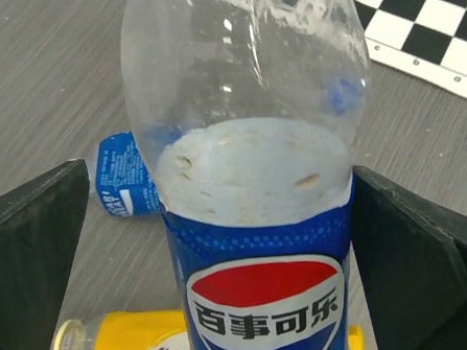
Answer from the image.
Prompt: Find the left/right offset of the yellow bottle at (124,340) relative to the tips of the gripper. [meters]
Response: 0.059 to the left

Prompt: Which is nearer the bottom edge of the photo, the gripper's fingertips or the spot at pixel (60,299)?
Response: The spot at pixel (60,299).

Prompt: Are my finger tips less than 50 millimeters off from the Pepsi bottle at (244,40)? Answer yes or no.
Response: No.

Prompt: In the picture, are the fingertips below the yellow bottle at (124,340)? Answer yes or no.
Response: No.

